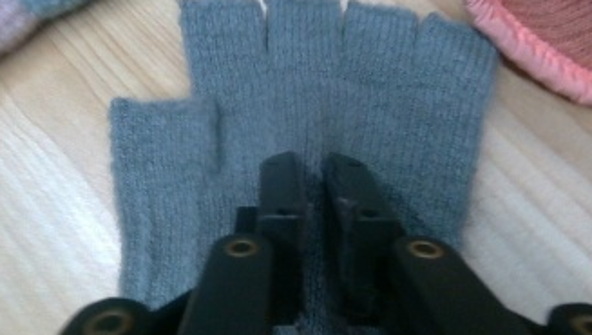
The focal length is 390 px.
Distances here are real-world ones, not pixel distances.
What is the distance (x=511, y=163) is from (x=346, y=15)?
0.066 meters

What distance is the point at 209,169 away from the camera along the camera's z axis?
10.1 cm

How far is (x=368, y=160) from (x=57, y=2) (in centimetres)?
11.3

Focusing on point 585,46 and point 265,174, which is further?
point 585,46

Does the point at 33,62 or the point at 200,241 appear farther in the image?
the point at 33,62

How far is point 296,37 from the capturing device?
0.365 ft

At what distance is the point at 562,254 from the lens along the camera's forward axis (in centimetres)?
11.5

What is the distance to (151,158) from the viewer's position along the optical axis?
0.334ft

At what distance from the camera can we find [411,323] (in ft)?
0.202

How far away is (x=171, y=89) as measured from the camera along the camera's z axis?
0.119 meters

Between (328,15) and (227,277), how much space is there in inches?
3.20

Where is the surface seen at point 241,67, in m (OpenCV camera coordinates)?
(-0.015, -0.028, 0.111)

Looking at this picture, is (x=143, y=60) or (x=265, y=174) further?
(x=143, y=60)

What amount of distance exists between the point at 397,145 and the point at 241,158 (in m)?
0.040

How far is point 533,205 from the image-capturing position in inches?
4.64

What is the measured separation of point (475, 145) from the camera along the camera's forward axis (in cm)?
10.5

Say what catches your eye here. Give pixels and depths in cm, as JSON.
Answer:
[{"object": "glove", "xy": [314, 105], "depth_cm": 10.5}]

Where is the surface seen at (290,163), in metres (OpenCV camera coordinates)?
(-0.001, -0.001, 0.094)
